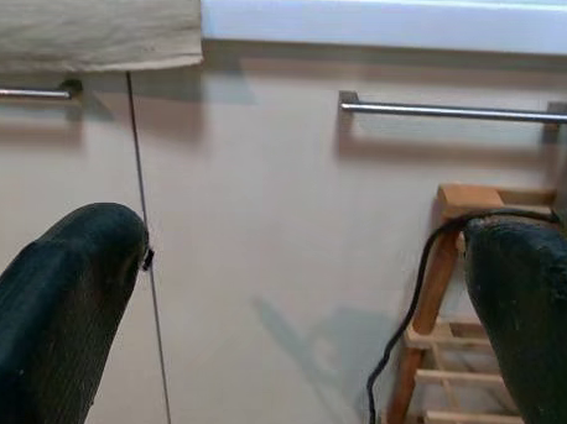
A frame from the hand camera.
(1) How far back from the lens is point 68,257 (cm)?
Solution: It's 7.3 centimeters away.
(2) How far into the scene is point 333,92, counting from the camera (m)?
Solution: 0.439 meters or so.
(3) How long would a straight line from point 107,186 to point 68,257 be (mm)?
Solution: Best guess: 451 millimeters.
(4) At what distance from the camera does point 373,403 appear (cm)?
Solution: 64.7 centimeters from the camera.
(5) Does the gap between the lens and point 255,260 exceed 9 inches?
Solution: Yes
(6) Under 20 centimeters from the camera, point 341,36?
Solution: No
